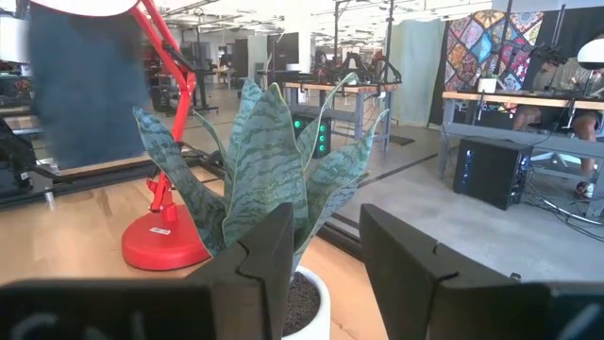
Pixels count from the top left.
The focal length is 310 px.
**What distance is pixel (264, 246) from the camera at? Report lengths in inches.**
The camera is 2.8 in from pixel (264, 246).

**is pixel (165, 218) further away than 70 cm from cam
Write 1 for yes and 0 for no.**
0

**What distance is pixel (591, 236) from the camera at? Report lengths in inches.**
Around 84.0 in.

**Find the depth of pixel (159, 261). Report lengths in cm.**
38.8 cm.

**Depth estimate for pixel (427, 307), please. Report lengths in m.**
About 0.063 m from the camera.

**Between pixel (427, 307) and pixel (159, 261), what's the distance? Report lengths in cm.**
39.5 cm

